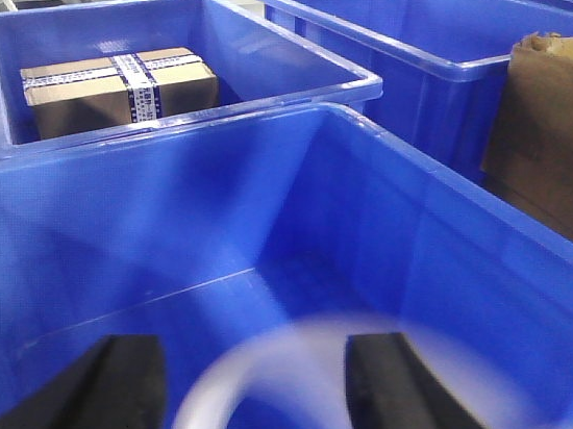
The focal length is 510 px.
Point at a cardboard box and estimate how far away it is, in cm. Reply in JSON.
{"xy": [81, 96], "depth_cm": 63.8}
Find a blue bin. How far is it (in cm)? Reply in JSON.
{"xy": [267, 68], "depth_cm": 67.5}
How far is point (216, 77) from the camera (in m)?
0.698
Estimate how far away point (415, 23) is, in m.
1.007
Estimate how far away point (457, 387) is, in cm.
37.7
